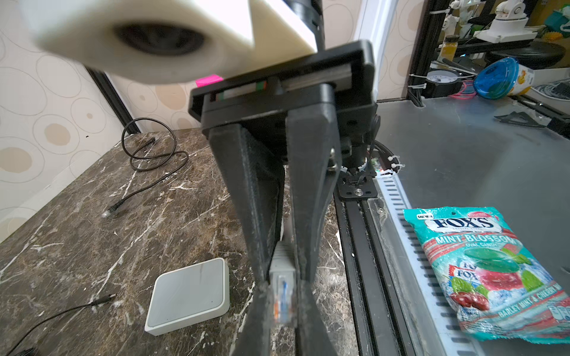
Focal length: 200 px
The white square box located at (x=189, y=296) — how much sideways and how much up or down to line up? A rough figure will do. Use a full sentence.
The move is 125 mm to the left and 171 mm down.

find the forward offset of the white square box located at (x=189, y=296) from the fingertips along the approach axis
A rough figure will do. Tell me briefly.
I'd say 117 mm.

